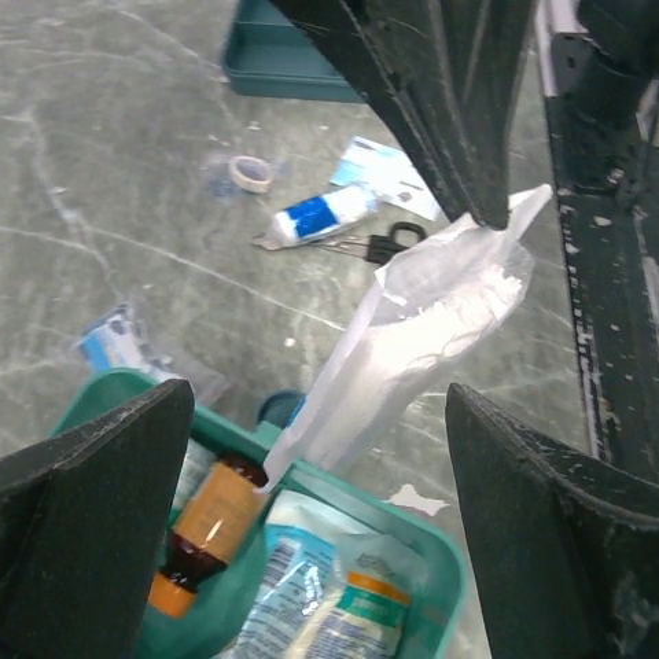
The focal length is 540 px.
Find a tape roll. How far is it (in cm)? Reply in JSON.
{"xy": [251, 170], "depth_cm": 47.9}
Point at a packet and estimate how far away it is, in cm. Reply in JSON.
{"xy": [423, 331], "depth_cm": 14.5}
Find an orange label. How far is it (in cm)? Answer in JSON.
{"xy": [210, 519], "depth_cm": 32.5}
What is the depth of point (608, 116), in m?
0.477
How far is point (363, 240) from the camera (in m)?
0.457
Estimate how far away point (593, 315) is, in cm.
42.5
